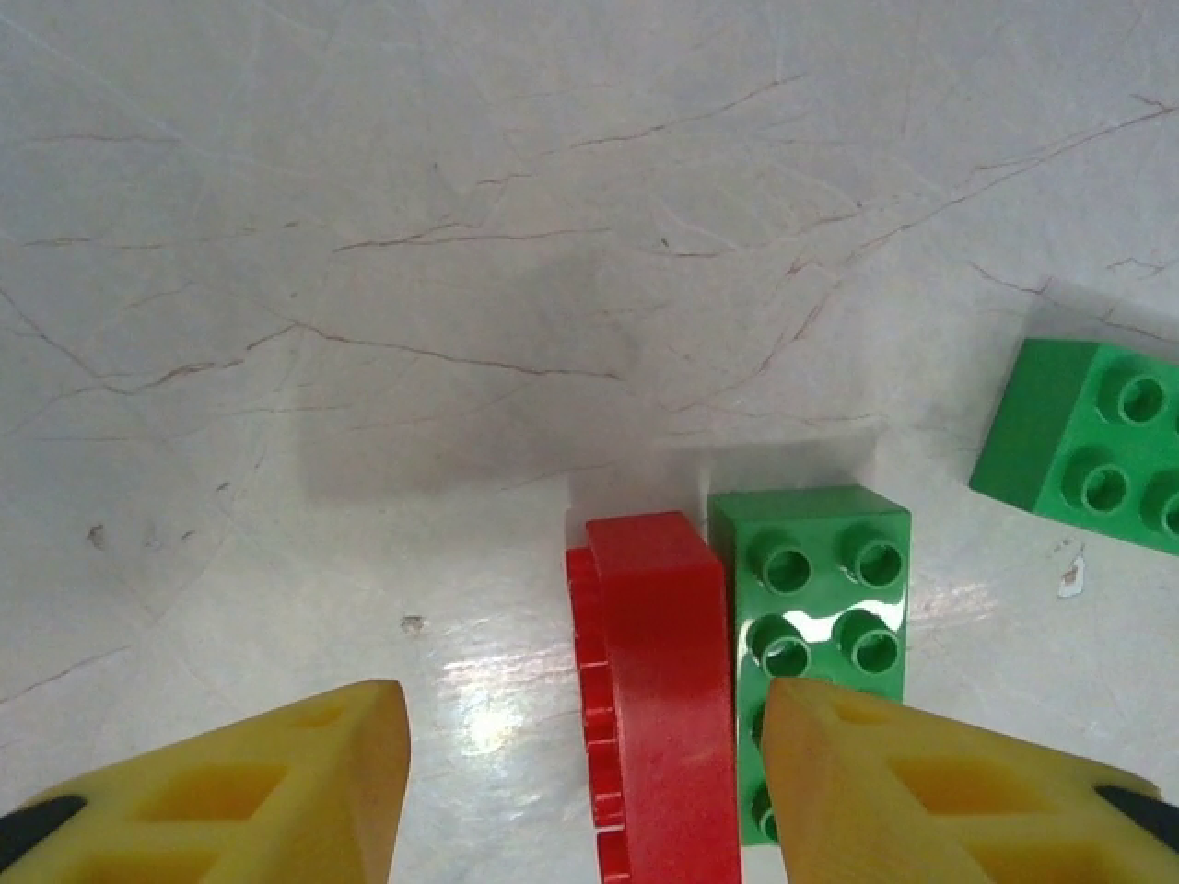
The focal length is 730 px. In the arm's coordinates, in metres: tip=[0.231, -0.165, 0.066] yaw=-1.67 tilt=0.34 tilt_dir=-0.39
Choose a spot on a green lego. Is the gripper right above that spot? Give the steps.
Green lego: at (1082, 442)
Going straight down, the gripper lands at: (561, 610)
Offset right in the image ≈ 0.090 m
Offset up in the image ≈ 0.030 m
Image right, in the arm's axes = (cos(yaw), sin(yaw)) = (cos(-1.67), sin(-1.67)) = (-0.099, -0.995)
Image up, in the arm's axes = (-sin(yaw), cos(yaw)) = (0.995, -0.099)
Move = offset right * image right + offset up * image up = 0.090 * (-0.099, -0.995) + 0.030 * (0.995, -0.099) = (0.021, -0.093) m
Goal = tip + move = (0.231, -0.165) + (0.021, -0.093) = (0.252, -0.258) m
Distance to move = sqrt(0.021^2 + (-0.093)^2) = 0.095 m
Lined up (within 0.02 m)? 0.095 >= 0.02, so no
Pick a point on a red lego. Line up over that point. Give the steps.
Red lego: at (649, 599)
Going straight down, the gripper lands at: (561, 610)
Offset right in the image ≈ 0.011 m
Offset up in the image ≈ 0.010 m
Image right, in the arm's axes = (cos(yaw), sin(yaw)) = (cos(-1.67), sin(-1.67)) = (-0.099, -0.995)
Image up, in the arm's axes = (-sin(yaw), cos(yaw)) = (0.995, -0.099)
Move = offset right * image right + offset up * image up = 0.011 * (-0.099, -0.995) + 0.010 * (0.995, -0.099) = (0.009, -0.012) m
Goal = tip + move = (0.231, -0.165) + (0.009, -0.012) = (0.240, -0.177) m
Distance to move = sqrt(0.009^2 + (-0.012)^2) = 0.015 m
Lined up before the move (within 0.02 m)? 0.015 < 0.02, so yes
